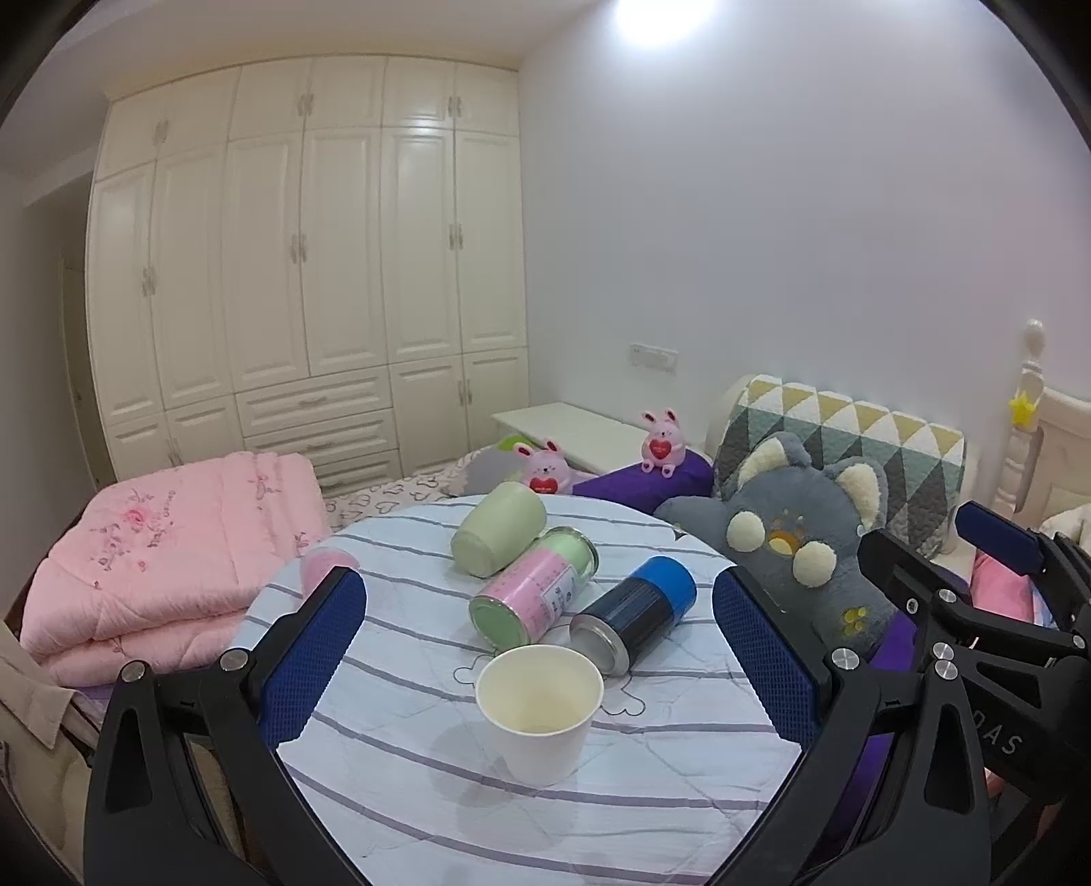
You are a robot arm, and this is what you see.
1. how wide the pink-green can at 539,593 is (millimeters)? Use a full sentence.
The real-world width of the pink-green can at 539,593 is close to 66 mm.
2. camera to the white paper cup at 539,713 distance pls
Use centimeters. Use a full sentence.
The camera is separated from the white paper cup at 539,713 by 25.4 cm.
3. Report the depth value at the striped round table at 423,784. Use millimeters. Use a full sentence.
The striped round table at 423,784 appears at a camera distance of 212 mm.
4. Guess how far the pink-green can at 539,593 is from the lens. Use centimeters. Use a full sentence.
From where the picture was taken, the pink-green can at 539,593 is about 34.6 cm away.
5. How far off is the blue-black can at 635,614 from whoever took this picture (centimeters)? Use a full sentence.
The distance between the lens and the blue-black can at 635,614 is 30.9 cm.
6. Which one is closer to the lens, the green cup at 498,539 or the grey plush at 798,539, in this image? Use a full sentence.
Of the green cup at 498,539 and the grey plush at 798,539, the camera is closer to the green cup.
